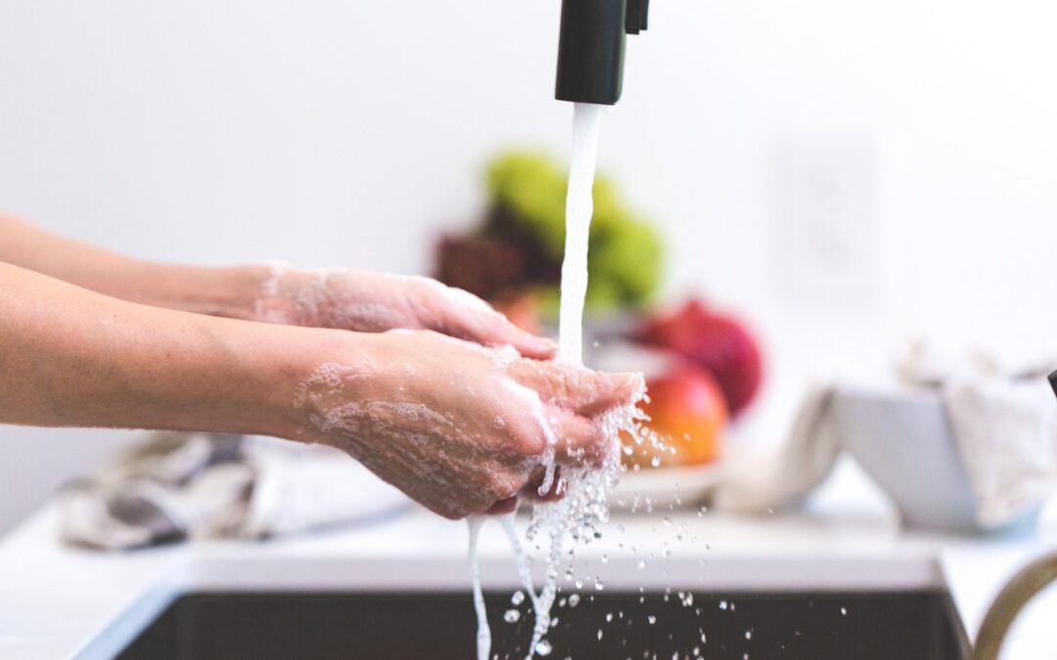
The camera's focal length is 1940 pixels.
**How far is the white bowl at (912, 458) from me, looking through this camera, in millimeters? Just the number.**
1372

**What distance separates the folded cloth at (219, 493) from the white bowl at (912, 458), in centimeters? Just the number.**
50.5

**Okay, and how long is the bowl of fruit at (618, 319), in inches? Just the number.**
13.2

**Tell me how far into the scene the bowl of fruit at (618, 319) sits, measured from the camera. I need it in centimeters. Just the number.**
173.9

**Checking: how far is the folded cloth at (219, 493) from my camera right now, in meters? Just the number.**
1.431

